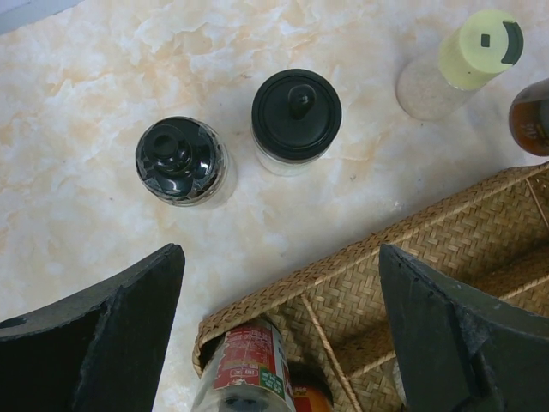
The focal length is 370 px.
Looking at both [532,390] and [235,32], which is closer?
[532,390]

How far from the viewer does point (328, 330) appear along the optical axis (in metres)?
0.36

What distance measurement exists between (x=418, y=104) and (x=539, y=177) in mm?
135

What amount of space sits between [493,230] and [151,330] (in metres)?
0.36

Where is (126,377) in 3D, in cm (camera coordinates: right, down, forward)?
(-3.8, 4.4, 9.6)

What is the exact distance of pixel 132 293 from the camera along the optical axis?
9.9 centimetres

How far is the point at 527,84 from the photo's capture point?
0.37 metres

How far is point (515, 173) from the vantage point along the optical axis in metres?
0.32

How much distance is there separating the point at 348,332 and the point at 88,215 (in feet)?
0.90

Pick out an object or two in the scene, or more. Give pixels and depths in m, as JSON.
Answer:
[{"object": "tall red-labelled bottle", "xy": [249, 369], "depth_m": 0.222}]

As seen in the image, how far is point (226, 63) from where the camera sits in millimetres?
361

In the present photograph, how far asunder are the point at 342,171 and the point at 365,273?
102 millimetres

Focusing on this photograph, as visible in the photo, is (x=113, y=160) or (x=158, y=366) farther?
(x=113, y=160)

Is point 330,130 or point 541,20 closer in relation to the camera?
point 330,130

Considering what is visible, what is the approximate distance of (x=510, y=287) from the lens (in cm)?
31.1

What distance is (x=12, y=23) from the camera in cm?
36.1

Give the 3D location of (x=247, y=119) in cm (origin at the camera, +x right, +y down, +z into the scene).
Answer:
(-2.6, -8.4, 36.1)

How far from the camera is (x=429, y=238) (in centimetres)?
36.2
